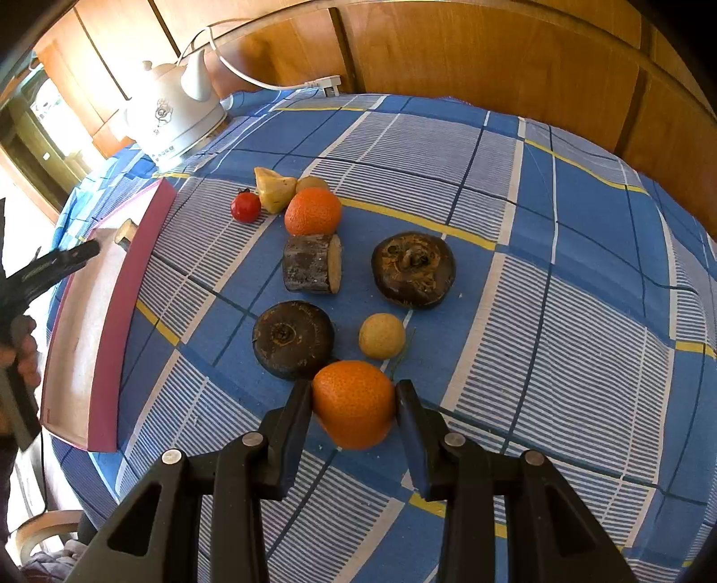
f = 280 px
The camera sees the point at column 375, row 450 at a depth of 5 in.
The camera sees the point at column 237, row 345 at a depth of 6 in.
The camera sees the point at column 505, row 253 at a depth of 6 in.
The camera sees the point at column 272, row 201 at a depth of 8 in.
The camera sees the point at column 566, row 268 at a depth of 6 in.
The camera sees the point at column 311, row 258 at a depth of 6 in.
